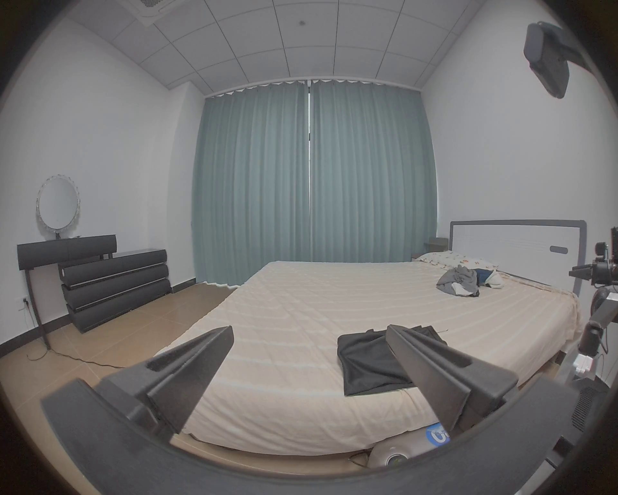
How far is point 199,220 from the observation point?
6.672 ft

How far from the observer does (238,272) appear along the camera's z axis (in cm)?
205.9

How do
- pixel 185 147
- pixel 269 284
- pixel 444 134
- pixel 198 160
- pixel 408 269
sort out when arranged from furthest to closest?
pixel 198 160 > pixel 185 147 > pixel 444 134 > pixel 408 269 > pixel 269 284

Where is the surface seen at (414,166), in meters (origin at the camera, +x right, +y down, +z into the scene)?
(1.373, -1.041, 1.791)

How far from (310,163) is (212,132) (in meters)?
1.541

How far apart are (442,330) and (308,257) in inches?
63.46

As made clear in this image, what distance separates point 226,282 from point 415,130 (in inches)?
130.04

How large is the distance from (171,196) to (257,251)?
129.8cm

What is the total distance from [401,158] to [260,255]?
7.114 feet

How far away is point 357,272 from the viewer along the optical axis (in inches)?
50.51

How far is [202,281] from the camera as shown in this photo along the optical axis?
2.112 meters

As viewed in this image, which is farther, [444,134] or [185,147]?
[185,147]

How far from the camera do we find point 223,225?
2.015m

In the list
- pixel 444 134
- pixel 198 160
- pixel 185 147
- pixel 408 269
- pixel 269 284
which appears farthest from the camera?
pixel 198 160

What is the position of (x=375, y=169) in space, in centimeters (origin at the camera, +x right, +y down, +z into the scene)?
(81.9, -93.9, 183.0)

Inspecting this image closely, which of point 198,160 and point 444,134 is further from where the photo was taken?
point 198,160

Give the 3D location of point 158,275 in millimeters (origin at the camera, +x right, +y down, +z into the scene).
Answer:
(-1708, 319, 1503)

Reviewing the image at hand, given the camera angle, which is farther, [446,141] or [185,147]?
[185,147]

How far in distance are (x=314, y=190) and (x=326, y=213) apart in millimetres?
305

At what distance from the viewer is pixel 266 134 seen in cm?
186.9

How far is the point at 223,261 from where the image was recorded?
205.8 centimetres

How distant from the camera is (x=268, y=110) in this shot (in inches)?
72.04

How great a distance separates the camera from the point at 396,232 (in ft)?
6.209
